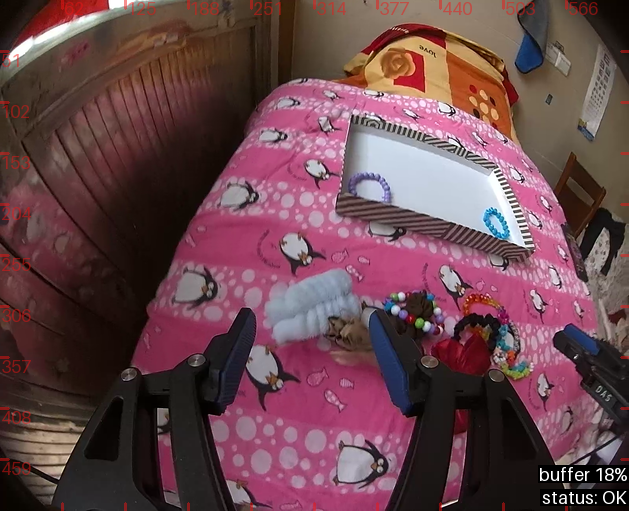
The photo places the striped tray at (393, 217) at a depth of 27.9 cm.
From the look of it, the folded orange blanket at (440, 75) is 46.8 cm from the camera.
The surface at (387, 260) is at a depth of 26.9 cm.
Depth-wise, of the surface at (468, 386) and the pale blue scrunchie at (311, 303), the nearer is the surface at (468, 386).
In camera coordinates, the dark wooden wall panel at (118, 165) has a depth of 23.0 cm.
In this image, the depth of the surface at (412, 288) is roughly 25.3 cm.
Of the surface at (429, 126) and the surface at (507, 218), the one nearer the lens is the surface at (507, 218).
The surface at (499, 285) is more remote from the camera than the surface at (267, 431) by 9.5 cm.
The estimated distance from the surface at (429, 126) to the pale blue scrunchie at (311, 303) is 48.8 cm.
